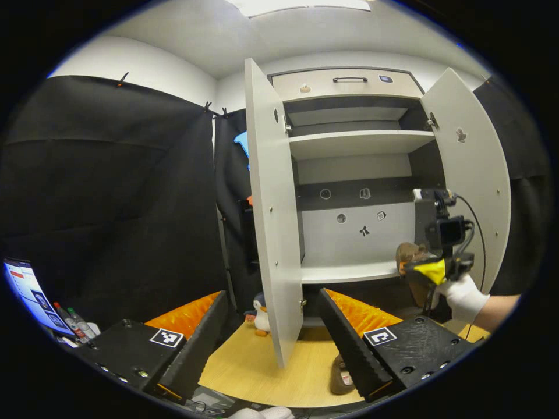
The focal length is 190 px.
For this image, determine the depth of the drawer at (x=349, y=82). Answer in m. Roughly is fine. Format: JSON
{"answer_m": 0.49}
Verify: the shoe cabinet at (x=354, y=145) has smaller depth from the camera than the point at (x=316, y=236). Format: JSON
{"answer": true}
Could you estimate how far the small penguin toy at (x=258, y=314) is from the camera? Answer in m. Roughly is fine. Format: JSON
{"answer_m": 0.66}
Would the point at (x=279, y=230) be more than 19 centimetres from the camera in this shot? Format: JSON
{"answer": true}
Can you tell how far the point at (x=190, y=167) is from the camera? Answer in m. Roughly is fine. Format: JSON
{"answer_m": 1.15}
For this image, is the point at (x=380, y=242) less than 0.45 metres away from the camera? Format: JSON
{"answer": false}
